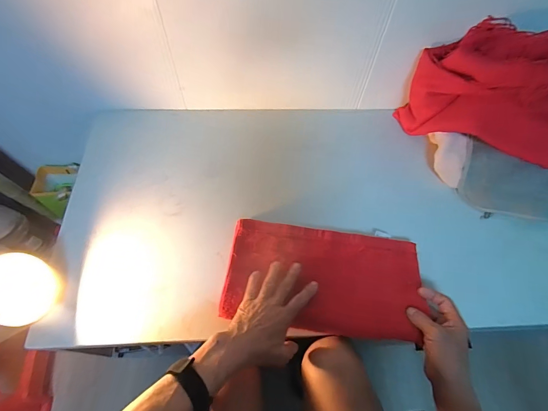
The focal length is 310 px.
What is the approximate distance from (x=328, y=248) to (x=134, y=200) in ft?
1.20

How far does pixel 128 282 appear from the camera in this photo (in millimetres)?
544

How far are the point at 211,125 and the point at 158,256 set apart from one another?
313 millimetres

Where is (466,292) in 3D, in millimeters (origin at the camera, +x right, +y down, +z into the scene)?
(403, 181, 651)

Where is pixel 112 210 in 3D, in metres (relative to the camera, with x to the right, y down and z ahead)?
(-0.290, 0.009, 0.565)

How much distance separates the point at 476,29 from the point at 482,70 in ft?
0.27

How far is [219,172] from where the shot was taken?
0.68 meters

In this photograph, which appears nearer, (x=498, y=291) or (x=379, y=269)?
(x=379, y=269)

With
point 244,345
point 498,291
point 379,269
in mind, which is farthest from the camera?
point 498,291

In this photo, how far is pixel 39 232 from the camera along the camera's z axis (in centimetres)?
84.8

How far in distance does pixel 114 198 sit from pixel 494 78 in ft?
2.27

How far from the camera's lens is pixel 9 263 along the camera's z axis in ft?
1.42

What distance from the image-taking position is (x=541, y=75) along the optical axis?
0.50 meters

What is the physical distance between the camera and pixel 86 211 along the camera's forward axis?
1.911ft

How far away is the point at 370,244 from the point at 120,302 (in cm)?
43.7

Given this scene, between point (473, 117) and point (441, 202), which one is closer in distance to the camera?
point (473, 117)

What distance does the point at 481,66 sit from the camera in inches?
21.15

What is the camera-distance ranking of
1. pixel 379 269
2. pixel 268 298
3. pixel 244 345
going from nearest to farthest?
pixel 244 345 → pixel 268 298 → pixel 379 269

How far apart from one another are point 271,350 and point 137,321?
0.25 metres

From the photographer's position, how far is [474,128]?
22.39 inches

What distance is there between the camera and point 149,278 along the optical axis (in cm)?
55.5

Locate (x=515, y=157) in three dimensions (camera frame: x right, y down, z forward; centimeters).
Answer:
(43.9, -8.7, 56.6)

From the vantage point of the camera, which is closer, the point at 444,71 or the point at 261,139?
the point at 444,71
